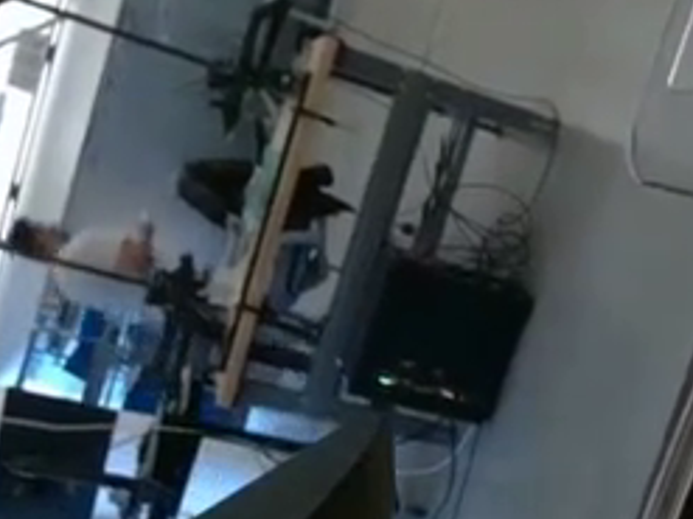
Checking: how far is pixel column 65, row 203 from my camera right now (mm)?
3738 millimetres
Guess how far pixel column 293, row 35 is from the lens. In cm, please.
331.1 centimetres
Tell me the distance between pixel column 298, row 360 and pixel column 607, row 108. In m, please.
1.433 metres
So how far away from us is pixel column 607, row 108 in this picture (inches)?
111.9 inches
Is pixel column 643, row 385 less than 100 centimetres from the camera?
No
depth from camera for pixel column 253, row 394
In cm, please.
335.3 centimetres
